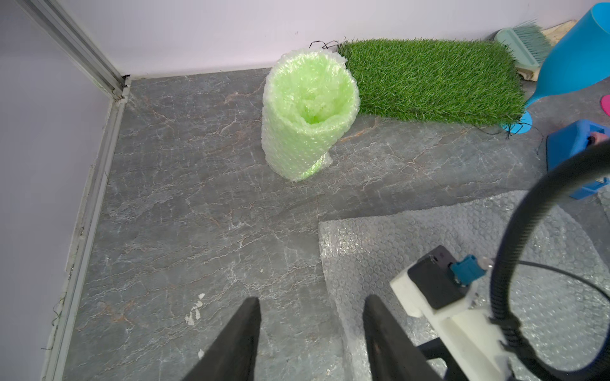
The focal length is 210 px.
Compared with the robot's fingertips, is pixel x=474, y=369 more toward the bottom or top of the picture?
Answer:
bottom
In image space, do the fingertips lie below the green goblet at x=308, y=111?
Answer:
yes
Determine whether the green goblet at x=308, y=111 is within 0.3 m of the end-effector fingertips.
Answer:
yes
